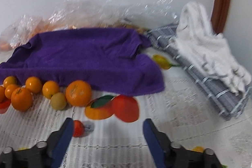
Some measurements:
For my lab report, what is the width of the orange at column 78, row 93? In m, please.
Around 0.041 m.

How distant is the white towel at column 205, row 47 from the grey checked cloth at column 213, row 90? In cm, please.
Around 10.2 cm.

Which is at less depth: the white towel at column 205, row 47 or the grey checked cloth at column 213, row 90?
The grey checked cloth.

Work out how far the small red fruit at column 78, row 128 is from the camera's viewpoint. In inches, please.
Around 5.9 in.

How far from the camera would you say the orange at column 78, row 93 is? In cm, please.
Around 17.5 cm.

